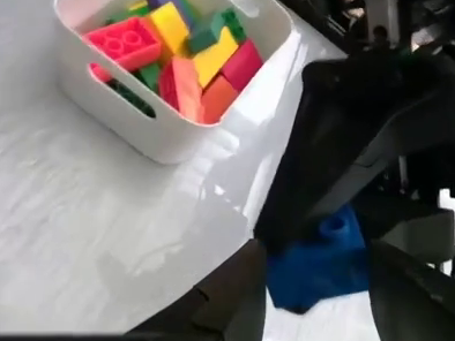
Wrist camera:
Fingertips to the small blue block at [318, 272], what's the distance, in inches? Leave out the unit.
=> 0.2
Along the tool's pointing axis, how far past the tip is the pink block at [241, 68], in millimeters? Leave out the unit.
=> 294
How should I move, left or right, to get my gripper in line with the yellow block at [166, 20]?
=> left
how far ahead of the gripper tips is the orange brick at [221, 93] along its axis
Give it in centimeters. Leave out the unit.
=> 25.8
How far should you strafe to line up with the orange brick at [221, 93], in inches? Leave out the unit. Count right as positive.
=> -2.4
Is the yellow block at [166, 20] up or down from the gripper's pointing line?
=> up
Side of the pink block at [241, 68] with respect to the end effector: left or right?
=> left
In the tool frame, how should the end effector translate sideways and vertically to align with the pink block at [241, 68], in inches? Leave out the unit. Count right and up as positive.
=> [-1.8, 1.8]
